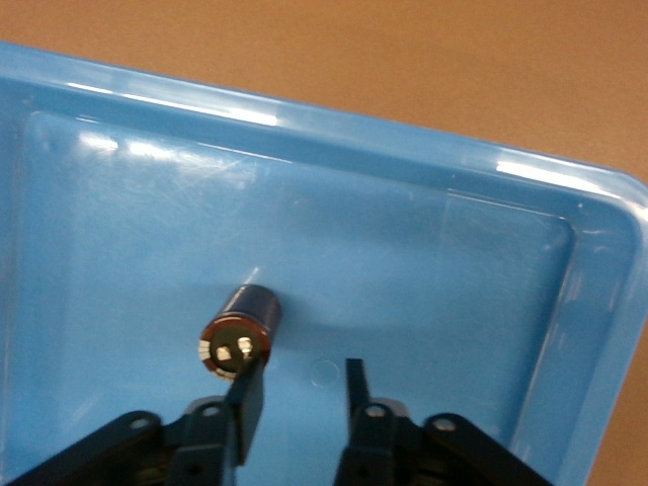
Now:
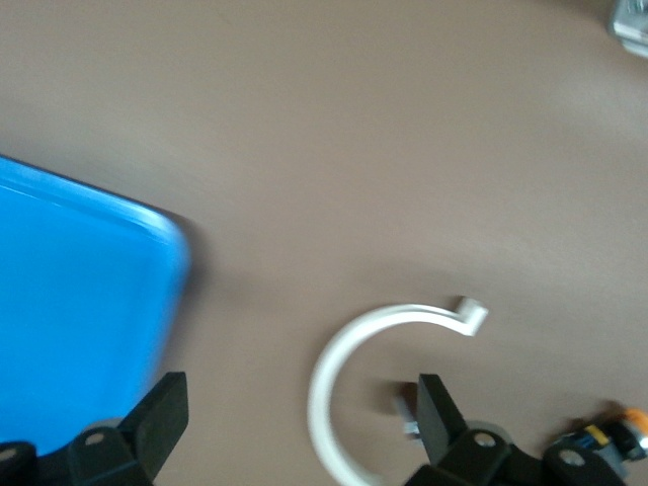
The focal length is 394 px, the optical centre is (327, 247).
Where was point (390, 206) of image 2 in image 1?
out of view
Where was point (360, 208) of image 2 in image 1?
out of view
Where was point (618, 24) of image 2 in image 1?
out of view
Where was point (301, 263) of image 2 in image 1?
out of view
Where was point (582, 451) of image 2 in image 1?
on the gripper
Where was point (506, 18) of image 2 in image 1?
out of view
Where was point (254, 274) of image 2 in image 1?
out of view
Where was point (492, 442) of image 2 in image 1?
on the gripper
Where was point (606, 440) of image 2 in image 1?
out of view
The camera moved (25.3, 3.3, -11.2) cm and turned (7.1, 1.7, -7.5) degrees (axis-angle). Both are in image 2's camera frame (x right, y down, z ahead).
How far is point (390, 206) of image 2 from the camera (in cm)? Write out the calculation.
Same point in image 1: out of view, so can't triangulate
Depth ≈ 31.8 cm
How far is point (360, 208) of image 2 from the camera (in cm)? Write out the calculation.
Same point in image 1: out of view, so can't triangulate
Depth ≈ 31.7 cm
